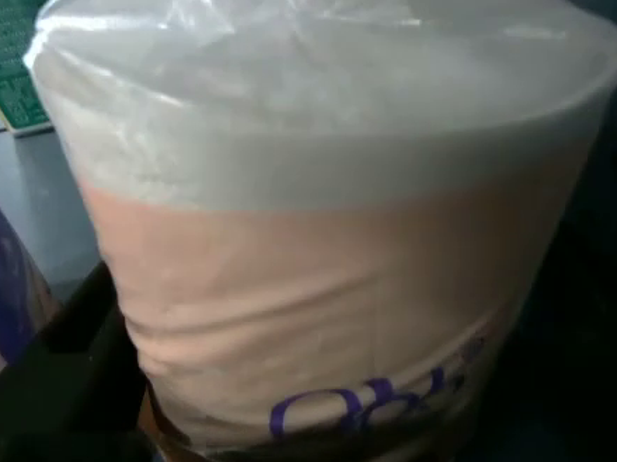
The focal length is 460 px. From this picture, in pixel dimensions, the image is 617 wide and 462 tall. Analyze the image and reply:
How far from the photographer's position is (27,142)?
0.379m

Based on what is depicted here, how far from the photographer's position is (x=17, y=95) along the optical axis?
0.384m

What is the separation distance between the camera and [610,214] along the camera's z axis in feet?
0.545

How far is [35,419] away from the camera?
0.068 metres

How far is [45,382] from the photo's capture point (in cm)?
7.5

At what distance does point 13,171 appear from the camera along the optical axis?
351 mm

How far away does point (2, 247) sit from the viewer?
175mm

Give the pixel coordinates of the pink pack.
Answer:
(334, 266)

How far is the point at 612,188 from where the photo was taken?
163 millimetres
